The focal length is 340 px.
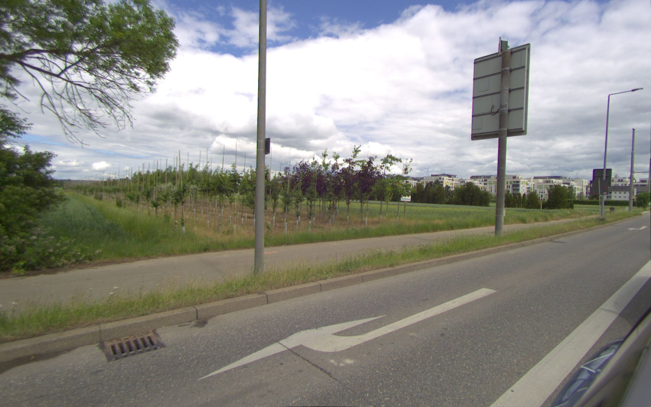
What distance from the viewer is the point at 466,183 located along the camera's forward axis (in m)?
74.0

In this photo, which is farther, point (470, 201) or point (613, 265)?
point (470, 201)

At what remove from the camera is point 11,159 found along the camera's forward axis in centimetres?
794

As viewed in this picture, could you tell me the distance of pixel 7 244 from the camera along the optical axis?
7.78 m

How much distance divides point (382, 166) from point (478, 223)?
8.54 meters

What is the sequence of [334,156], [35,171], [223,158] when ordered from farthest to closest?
[334,156]
[223,158]
[35,171]

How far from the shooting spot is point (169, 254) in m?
10.7

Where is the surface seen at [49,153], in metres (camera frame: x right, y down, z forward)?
(-7.16, -1.18, 8.87)

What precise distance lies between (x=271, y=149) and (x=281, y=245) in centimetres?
773

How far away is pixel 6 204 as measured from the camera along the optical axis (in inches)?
309

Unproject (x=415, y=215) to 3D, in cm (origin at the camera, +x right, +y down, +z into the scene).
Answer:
(873, 139, 3122)

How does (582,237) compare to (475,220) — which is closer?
(582,237)

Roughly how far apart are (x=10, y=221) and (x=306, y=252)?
26.2ft

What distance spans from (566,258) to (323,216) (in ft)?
80.3

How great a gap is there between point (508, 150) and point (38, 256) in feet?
51.2

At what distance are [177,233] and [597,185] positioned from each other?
26992mm

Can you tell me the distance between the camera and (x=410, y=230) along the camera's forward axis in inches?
788

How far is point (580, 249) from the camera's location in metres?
10.4

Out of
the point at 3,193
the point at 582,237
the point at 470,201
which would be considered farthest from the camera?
the point at 470,201

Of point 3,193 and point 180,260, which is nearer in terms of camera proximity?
point 3,193

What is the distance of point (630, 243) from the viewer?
40.1 feet

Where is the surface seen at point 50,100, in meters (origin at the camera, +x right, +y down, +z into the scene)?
(-7.14, -2.52, 8.87)

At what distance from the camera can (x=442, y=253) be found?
27.4ft
